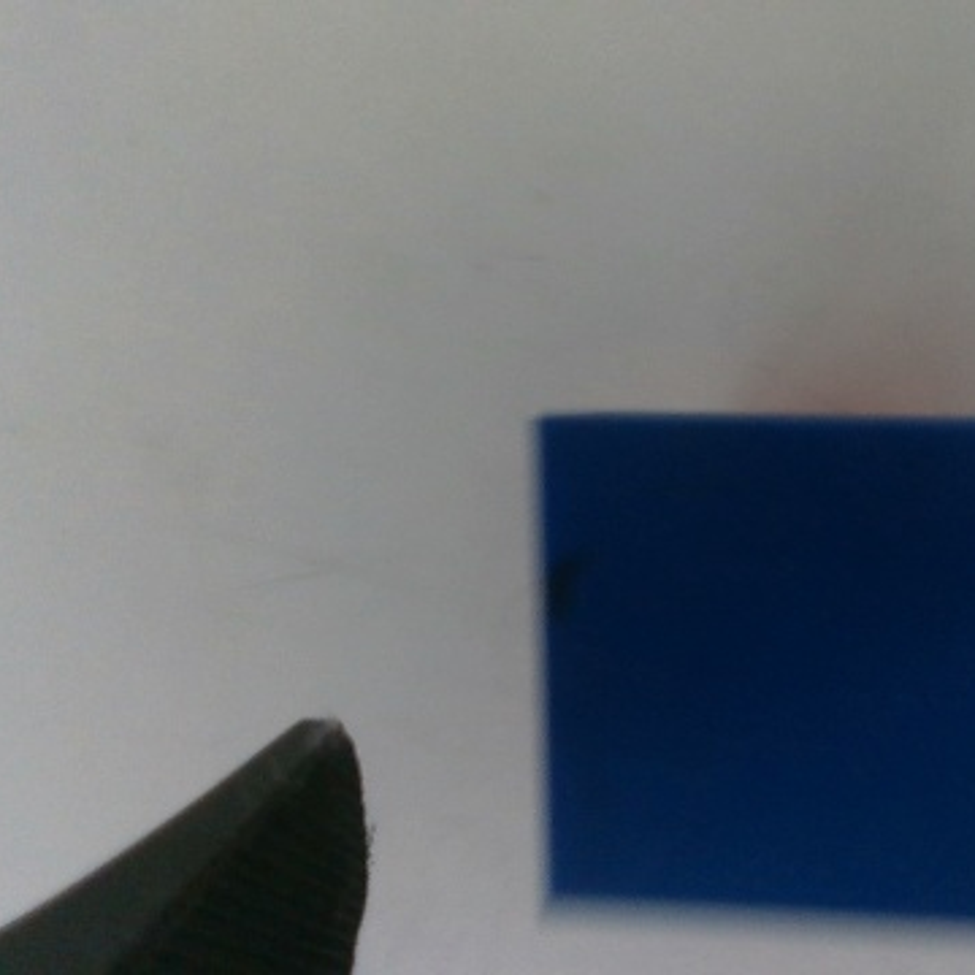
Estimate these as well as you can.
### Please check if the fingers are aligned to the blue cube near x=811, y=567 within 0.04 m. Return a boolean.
True

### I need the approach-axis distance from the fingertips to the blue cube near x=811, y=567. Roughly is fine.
3 cm.

